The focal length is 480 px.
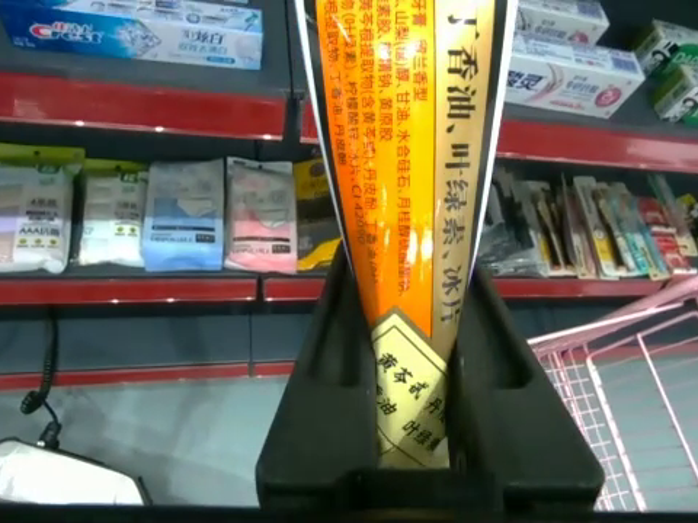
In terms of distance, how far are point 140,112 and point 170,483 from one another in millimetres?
908

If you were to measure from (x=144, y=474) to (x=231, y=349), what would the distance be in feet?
1.045

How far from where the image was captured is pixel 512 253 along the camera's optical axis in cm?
89.1

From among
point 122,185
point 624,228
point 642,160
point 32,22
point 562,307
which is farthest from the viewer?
point 562,307

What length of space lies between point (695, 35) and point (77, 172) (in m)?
0.917

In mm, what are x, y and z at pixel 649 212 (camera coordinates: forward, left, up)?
(1092, -697, 113)

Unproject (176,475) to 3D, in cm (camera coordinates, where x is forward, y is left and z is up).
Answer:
(106.5, 37.8, -47.4)

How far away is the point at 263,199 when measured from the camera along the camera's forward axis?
0.825 metres

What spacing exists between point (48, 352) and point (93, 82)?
83.8 cm

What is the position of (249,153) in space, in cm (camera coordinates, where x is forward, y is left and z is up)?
(89.6, 18.4, 20.0)

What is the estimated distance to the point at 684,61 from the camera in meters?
0.590

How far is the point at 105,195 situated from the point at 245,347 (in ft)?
1.631

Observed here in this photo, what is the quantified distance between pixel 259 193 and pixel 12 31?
46.0 centimetres

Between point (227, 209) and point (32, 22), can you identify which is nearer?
point (32, 22)

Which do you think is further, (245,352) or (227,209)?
(245,352)

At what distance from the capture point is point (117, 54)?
414 mm

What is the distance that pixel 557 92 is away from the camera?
0.497 m

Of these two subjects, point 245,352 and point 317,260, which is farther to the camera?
point 245,352

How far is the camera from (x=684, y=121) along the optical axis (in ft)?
1.863

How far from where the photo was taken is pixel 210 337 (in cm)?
113.3

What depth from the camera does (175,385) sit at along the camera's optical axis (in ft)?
3.700

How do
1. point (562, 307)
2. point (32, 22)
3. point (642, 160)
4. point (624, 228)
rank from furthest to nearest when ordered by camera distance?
1. point (562, 307)
2. point (624, 228)
3. point (642, 160)
4. point (32, 22)

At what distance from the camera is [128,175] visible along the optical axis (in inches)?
31.91
